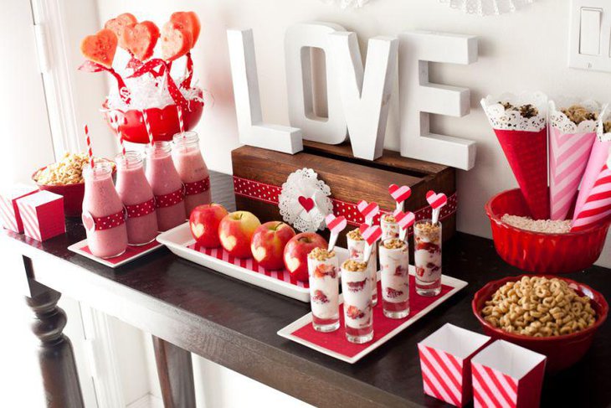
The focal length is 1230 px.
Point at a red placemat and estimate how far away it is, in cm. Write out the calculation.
Position in the image: (378, 323)
Opposite edges: (293, 335), (452, 288)
Size in pixels = √((452 − 293)² + (335 − 288)²) = 166 px
Physical size ≈ 23.7 cm
Depth = focal length × physical size ÷ size in pixels = 1230 × 23.7 ÷ 166 = 175.6 cm
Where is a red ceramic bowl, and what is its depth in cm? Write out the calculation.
Position in the image: (546, 345)
Opposite edges: (473, 310), (593, 335)
Size in pixels = √((593 − 473)² + (335 − 310)²) = 123 px
Physical size ≈ 16.3 cm
Depth = focal length × physical size ÷ size in pixels = 1230 × 16.3 ÷ 123 = 163.0 cm
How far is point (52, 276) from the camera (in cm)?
212.6
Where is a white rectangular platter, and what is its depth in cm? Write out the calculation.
Position in the image: (238, 267)
Opposite edges: (157, 239), (308, 287)
Size in pixels = √((308 − 157)² + (287 − 239)²) = 158 px
Physical size ≈ 25.1 cm
Depth = focal length × physical size ÷ size in pixels = 1230 × 25.1 ÷ 158 = 195.4 cm
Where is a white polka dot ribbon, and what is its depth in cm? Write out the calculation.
Position in the image: (337, 204)
Opposite edges: (233, 189), (451, 214)
Size in pixels = √((451 − 233)² + (214 − 189)²) = 219 px
Physical size ≈ 37.5 cm
Depth = focal length × physical size ÷ size in pixels = 1230 × 37.5 ÷ 219 = 210.6 cm
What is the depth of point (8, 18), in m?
2.430
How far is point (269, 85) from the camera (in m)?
2.264
